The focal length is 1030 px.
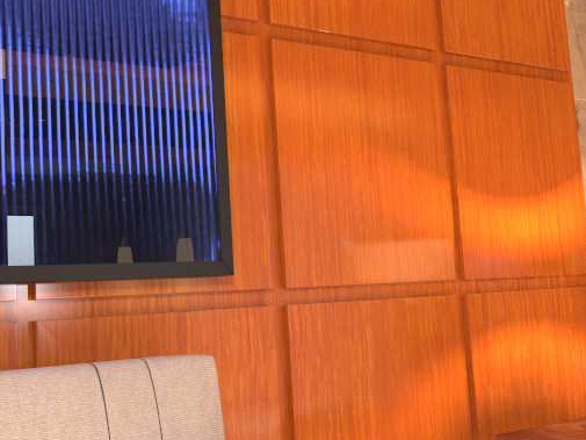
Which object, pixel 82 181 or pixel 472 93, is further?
pixel 472 93

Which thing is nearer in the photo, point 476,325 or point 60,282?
point 60,282

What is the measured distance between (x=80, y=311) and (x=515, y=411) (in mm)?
1725

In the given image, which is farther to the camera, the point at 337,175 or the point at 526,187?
the point at 526,187

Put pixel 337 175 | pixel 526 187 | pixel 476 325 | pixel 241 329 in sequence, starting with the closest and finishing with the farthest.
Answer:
1. pixel 241 329
2. pixel 337 175
3. pixel 476 325
4. pixel 526 187

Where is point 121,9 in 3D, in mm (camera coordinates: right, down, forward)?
(-456, -557, 2682)

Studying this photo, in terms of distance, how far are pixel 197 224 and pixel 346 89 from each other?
0.78 meters

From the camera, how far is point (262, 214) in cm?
300

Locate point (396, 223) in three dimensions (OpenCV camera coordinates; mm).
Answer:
(334, 9, 3360)

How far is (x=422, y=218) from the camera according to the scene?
11.3ft

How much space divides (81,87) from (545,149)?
202 cm

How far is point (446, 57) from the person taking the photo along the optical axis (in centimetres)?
364

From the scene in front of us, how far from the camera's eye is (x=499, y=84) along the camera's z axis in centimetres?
379

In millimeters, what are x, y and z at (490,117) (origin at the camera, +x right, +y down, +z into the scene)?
(715, -372, 3736)

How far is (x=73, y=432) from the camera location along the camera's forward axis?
2.23 m

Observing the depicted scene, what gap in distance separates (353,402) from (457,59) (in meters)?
1.31

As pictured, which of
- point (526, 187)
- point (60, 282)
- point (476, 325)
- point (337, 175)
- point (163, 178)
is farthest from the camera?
point (526, 187)

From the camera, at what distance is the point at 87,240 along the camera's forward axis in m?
2.56

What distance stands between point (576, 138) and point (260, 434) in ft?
6.24

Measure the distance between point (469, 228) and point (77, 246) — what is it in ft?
5.11

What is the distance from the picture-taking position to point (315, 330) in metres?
3.09

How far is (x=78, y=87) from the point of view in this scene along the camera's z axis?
258cm

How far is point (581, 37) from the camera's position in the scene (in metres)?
4.26
